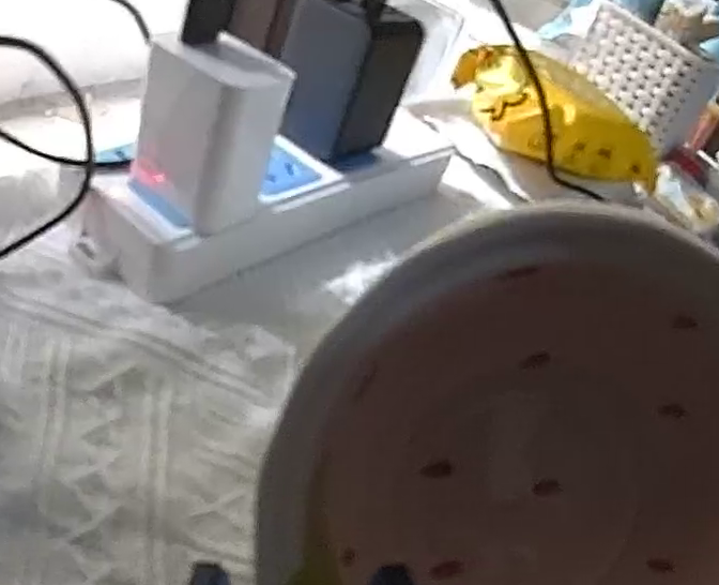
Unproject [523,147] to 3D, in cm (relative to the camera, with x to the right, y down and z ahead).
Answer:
(8.9, -8.1, 34.6)

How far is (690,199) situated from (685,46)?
115 millimetres

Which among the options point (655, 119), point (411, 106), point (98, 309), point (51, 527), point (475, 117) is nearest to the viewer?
point (51, 527)

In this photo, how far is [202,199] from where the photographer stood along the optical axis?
0.21 metres

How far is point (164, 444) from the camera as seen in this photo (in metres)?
0.17

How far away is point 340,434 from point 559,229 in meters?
0.06

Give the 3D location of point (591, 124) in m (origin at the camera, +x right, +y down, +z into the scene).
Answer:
(0.132, -0.100, 0.353)

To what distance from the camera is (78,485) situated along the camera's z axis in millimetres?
155

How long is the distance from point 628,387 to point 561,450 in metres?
0.02

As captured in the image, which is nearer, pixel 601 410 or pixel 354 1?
pixel 601 410

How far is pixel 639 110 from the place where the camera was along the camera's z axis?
1.474 ft

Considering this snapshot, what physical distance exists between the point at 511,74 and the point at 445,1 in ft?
6.07

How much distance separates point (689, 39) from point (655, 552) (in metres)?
0.41

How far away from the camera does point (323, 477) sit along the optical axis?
0.415ft

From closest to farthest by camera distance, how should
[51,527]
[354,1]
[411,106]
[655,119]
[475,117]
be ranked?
[51,527], [354,1], [475,117], [411,106], [655,119]

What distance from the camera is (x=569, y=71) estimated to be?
1.291ft

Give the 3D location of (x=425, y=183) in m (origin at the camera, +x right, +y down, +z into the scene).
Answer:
(0.033, -0.054, 0.323)

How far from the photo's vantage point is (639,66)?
0.44 meters

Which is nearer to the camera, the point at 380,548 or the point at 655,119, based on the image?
the point at 380,548

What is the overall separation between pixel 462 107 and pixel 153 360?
0.28 m

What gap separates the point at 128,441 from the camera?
17.1 centimetres

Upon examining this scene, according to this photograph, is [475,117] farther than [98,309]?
Yes

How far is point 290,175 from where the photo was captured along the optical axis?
0.846ft
